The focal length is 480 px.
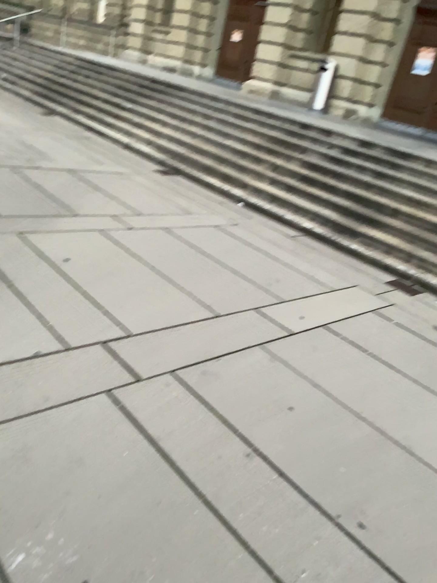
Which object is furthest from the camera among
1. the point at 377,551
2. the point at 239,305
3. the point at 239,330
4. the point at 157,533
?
the point at 239,305

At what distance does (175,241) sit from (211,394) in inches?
95.5

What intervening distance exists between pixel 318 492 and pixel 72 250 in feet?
9.06

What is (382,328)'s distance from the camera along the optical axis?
3.95 metres

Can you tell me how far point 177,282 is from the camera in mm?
3885

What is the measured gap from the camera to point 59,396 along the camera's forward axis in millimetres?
2281

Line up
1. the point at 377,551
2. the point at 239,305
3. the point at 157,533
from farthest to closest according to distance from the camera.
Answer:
the point at 239,305, the point at 377,551, the point at 157,533

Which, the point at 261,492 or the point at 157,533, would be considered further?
the point at 261,492

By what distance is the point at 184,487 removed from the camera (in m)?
1.95

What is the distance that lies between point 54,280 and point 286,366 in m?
1.72

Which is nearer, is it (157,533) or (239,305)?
(157,533)

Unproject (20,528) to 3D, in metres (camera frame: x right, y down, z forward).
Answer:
(-0.67, 0.82, 1.63)

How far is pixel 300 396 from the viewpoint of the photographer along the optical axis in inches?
109

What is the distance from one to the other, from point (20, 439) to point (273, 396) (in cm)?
133

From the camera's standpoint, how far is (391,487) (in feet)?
7.31

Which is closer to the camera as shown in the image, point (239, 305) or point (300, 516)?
point (300, 516)

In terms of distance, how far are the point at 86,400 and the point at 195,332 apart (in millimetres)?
1031

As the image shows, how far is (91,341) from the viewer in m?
2.77

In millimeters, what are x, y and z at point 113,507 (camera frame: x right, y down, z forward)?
(-384, 822, 1782)

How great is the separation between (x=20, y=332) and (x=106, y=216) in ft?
7.99

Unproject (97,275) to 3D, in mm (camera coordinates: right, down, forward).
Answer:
(-906, -73, 3645)

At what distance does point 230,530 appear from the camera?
1.81 metres

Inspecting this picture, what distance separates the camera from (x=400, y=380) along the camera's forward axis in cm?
320
